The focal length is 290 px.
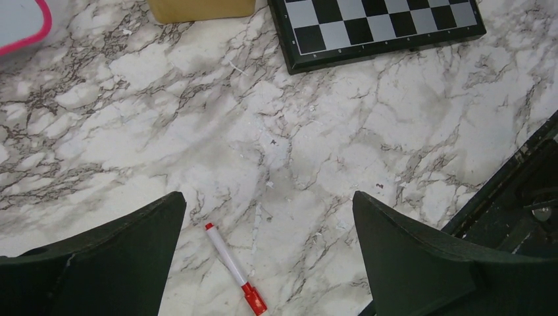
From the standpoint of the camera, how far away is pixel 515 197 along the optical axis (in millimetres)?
377

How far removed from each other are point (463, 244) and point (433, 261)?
16mm

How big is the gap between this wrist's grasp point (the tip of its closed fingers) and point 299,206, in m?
0.172

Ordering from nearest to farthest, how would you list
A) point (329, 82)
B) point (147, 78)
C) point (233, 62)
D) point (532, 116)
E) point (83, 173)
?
point (83, 173), point (147, 78), point (233, 62), point (329, 82), point (532, 116)

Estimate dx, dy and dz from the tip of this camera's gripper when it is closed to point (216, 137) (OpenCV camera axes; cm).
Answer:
(-6.3, -4.4, 15.7)

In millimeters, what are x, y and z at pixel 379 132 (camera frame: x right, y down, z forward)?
(119, -35, 347)

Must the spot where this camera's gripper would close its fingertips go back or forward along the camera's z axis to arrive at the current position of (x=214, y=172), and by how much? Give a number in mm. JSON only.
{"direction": "forward", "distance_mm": 153}

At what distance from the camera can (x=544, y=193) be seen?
374 mm

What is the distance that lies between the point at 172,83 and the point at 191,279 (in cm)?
20.4

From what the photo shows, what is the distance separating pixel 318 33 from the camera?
1.074 feet

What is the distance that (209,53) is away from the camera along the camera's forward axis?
31.6cm

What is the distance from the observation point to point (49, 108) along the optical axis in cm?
27.7

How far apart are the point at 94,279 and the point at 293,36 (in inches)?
12.05

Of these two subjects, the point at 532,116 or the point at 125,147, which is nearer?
the point at 125,147

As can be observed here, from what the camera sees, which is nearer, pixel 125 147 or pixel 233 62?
pixel 125 147

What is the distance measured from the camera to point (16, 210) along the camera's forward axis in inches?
10.30

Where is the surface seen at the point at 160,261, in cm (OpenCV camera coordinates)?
(-5.0, 4.2, 11.8)

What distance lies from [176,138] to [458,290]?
0.932 feet

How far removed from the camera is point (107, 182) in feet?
0.918

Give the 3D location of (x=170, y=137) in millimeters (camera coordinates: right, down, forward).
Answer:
(-116, -25, 297)

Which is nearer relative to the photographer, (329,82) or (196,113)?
(196,113)

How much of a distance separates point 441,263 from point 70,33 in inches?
14.65

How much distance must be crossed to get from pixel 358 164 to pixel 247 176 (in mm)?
131

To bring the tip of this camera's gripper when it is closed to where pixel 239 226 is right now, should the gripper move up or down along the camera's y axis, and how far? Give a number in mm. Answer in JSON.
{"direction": "down", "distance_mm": 49}

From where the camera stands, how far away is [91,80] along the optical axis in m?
0.288

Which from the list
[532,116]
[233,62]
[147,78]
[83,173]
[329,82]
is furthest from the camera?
[532,116]

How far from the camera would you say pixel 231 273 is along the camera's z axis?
0.293 metres
